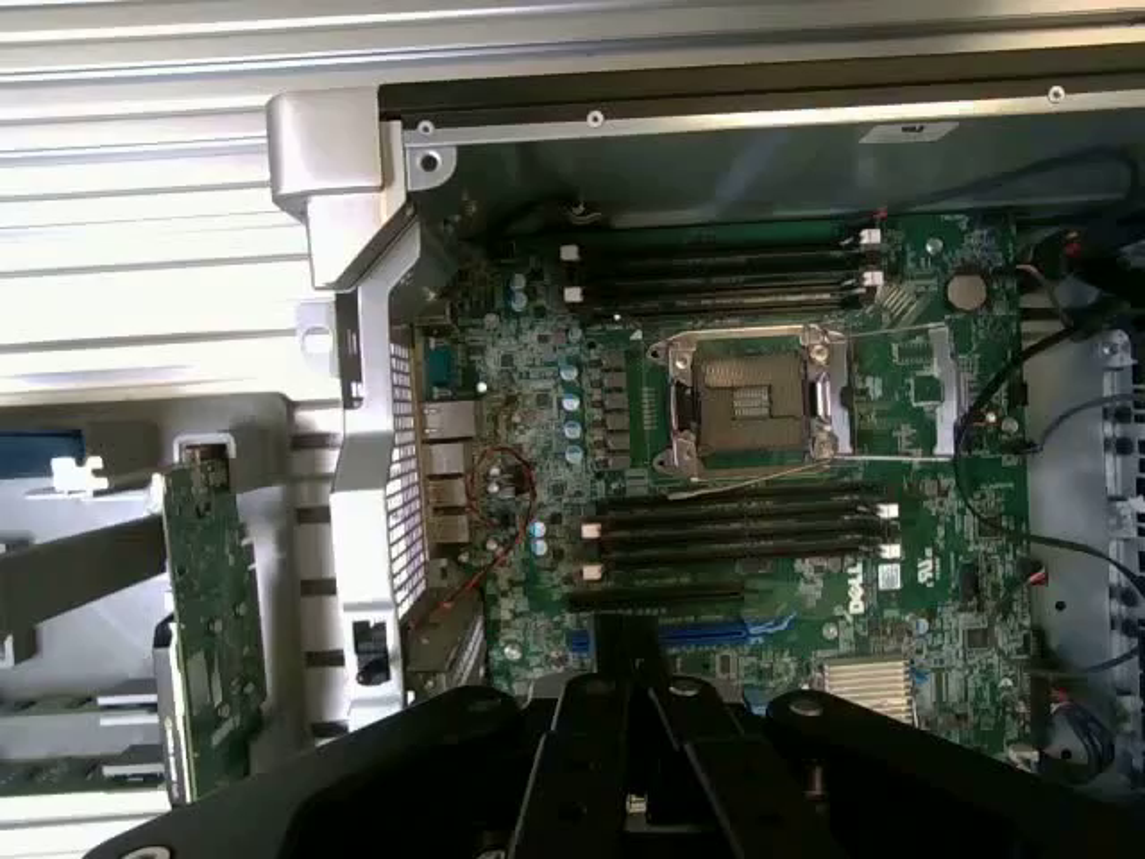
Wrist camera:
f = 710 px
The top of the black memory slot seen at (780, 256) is 16 mm above the table.
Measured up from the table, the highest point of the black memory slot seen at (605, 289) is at 16 mm.
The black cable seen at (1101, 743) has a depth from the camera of 360 mm.
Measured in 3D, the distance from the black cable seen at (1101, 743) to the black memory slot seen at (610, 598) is 265 mm.
